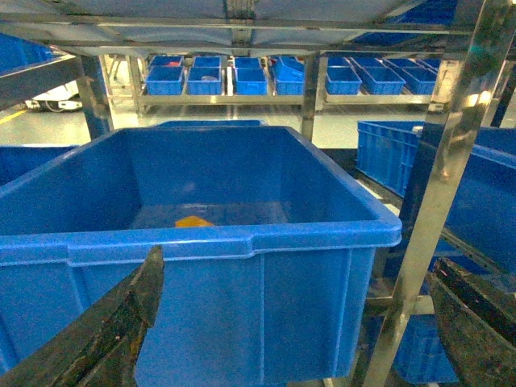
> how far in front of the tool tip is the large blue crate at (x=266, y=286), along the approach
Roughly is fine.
About 0.11 metres.
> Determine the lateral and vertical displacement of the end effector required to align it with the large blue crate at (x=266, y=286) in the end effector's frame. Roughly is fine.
Left 0.01 metres, then down 0.11 metres.
